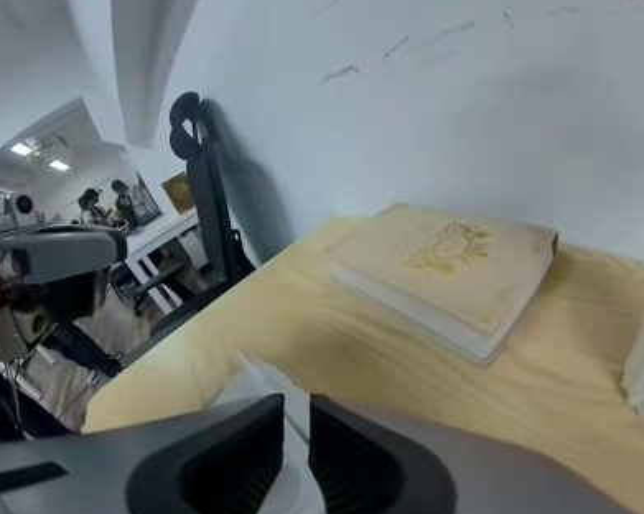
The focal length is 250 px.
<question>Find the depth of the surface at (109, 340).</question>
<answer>I'd say 2138 mm.</answer>
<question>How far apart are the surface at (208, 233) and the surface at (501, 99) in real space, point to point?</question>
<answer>Roughly 852 mm.</answer>
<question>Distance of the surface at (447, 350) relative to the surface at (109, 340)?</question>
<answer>The distance is about 3257 mm.</answer>
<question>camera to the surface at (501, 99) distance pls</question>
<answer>Roughly 214 mm.</answer>
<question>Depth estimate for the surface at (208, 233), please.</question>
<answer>The camera is 825 mm from the surface at (208, 233).</answer>
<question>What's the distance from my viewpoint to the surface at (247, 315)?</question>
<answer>Looks like 349 mm.</answer>
